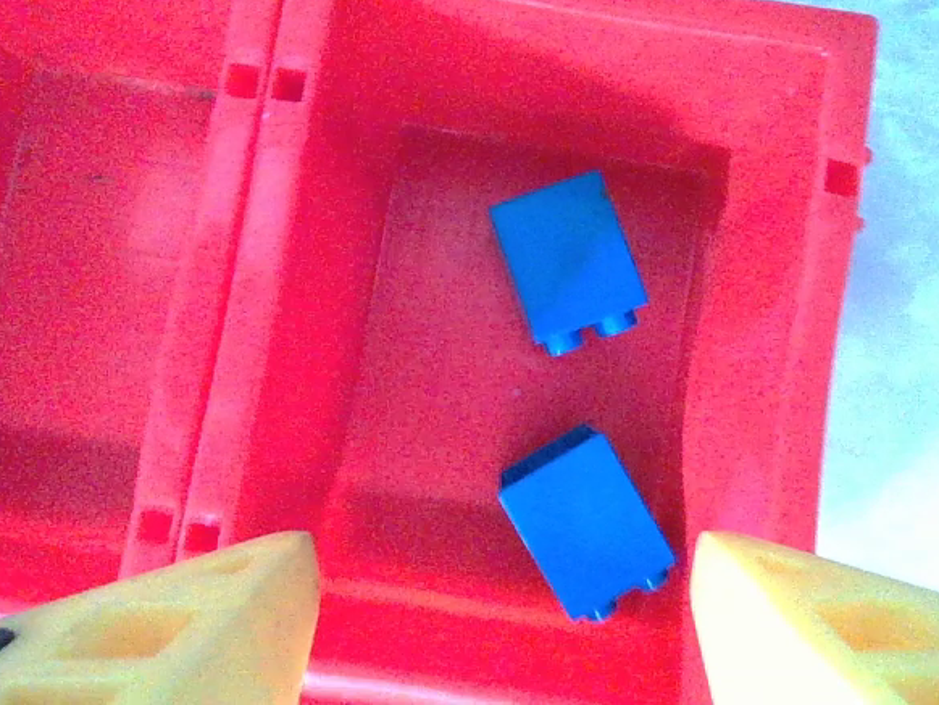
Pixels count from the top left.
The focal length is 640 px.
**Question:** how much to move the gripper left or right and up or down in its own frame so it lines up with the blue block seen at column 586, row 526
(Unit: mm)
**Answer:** right: 21 millimeters, then down: 45 millimeters

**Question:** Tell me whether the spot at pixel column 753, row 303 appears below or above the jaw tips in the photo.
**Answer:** above

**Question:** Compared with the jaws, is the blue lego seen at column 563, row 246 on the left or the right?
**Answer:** right

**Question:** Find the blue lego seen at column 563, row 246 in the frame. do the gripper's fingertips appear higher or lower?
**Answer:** lower

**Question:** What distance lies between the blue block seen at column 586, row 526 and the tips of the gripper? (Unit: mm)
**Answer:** 75 millimeters

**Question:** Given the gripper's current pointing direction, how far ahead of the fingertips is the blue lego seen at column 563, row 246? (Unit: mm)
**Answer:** 90 millimeters

